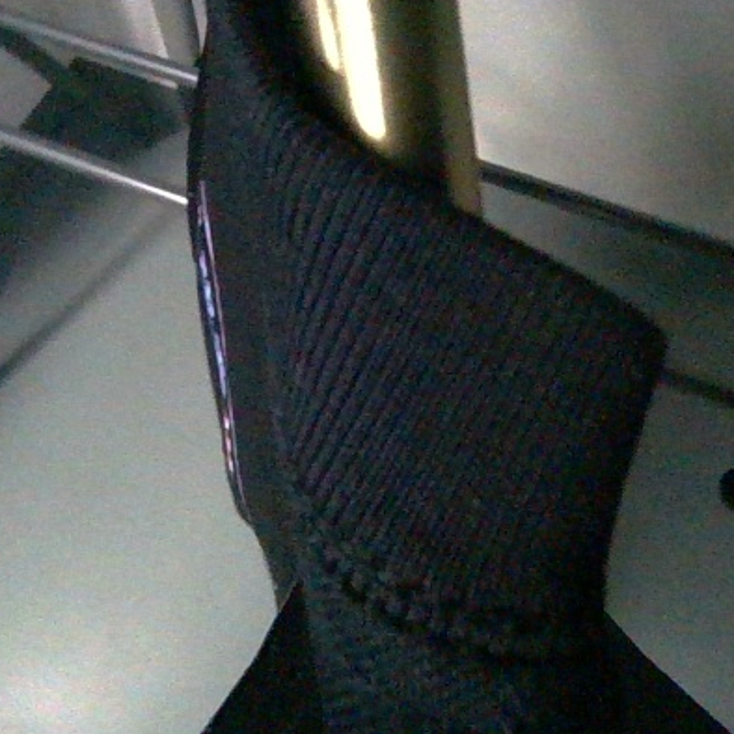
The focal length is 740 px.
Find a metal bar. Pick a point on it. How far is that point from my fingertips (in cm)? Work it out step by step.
Where the fingertips would meet: at (392, 483), depth: about 10.0 cm
Metal bar: at (380, 12), depth: about 7.5 cm
Forward = object depth - fingertip depth = 7.5 - 10.0 = -2.5 cm
Right of the fingertips: about -0.3 cm
Down from the fingertips: about -5.3 cm
Straight-line distance = sqrt(forward^2 + right^2 + down^2) = sqrt((-2.5)^2 + (-0.3)^2 + (-5.3)^2) = 5.9 cm
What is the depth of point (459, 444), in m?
0.061
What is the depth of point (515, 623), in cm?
6.1
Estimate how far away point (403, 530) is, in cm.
6.3
